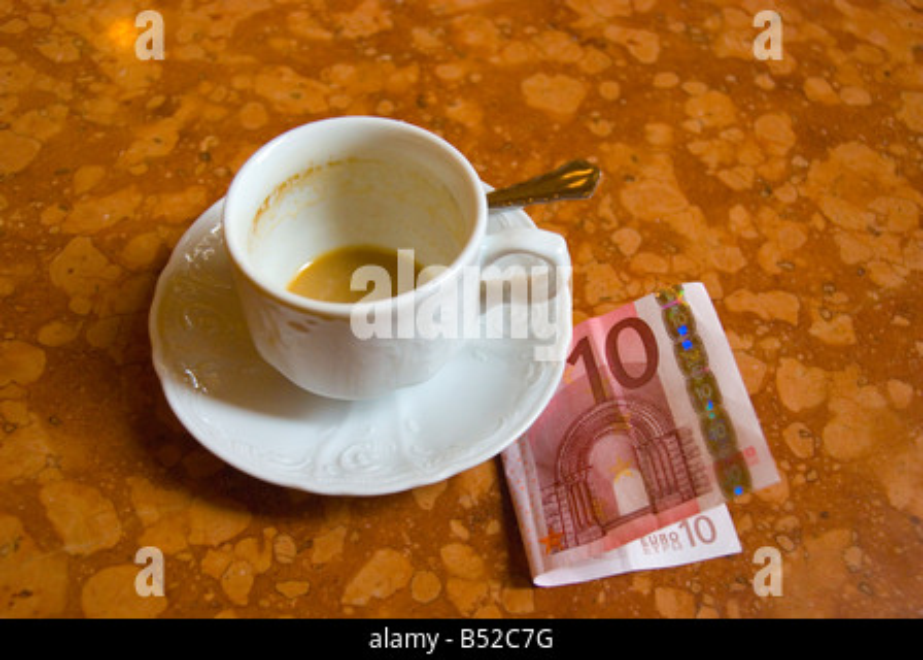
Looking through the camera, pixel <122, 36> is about 43 centimetres away.
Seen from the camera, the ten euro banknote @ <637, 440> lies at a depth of 33 centimetres.
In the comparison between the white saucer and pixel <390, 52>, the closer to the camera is the white saucer.
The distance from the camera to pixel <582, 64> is 43 centimetres.
